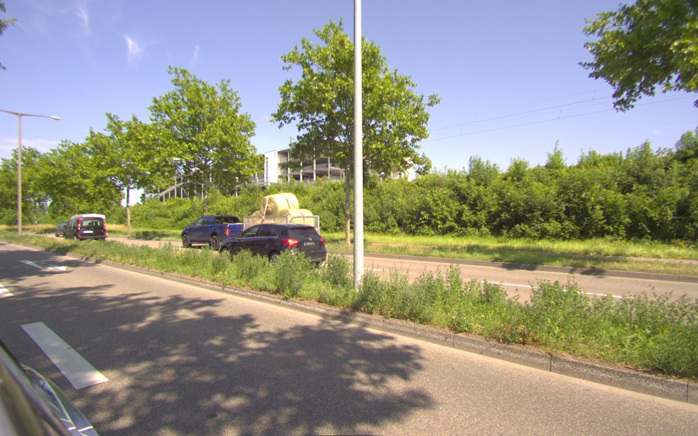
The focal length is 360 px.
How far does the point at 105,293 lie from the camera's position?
7384mm

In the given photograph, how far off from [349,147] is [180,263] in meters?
10.7

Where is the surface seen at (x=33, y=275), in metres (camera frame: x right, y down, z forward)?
(-8.74, 1.62, 10.24)

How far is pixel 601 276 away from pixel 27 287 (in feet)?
47.0

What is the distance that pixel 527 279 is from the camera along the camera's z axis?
9191mm

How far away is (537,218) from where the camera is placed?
871 inches

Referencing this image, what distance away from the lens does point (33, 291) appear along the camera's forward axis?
7.81m

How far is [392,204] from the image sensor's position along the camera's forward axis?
104ft

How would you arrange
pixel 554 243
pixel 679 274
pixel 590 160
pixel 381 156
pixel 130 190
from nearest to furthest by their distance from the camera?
pixel 679 274
pixel 381 156
pixel 554 243
pixel 590 160
pixel 130 190

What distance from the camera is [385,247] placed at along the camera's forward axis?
18751mm

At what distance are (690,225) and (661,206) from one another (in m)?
1.51

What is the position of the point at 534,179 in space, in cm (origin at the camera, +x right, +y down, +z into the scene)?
(1384, -262, 2624)

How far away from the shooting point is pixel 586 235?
2067cm

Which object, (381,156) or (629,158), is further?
(629,158)

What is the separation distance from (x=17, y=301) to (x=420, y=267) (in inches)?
391

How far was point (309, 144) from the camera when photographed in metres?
19.8

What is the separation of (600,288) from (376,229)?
907 inches

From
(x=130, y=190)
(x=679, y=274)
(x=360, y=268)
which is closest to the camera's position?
(x=360, y=268)

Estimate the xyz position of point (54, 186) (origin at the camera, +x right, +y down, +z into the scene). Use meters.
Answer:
(-38.55, -3.86, 48.40)

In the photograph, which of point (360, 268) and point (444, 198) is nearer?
point (360, 268)

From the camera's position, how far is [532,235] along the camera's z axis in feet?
72.8

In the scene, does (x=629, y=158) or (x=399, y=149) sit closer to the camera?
(x=399, y=149)

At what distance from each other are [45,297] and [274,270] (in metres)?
4.52
